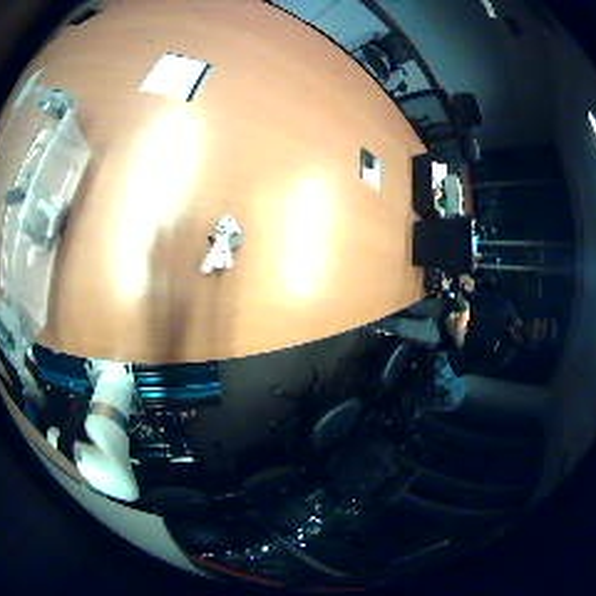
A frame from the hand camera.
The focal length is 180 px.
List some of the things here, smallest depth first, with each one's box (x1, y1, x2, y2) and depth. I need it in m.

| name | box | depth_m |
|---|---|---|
| white plush toy | [201, 216, 243, 276] | 0.370 |
| small white card | [360, 149, 382, 191] | 0.767 |

